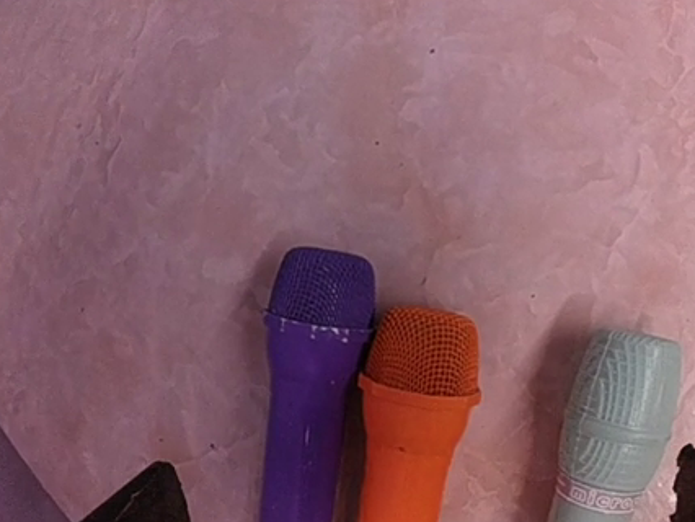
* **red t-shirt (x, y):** not in view
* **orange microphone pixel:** (x=415, y=455)
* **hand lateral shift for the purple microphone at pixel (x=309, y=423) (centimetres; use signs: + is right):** -5
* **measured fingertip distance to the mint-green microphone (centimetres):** 13
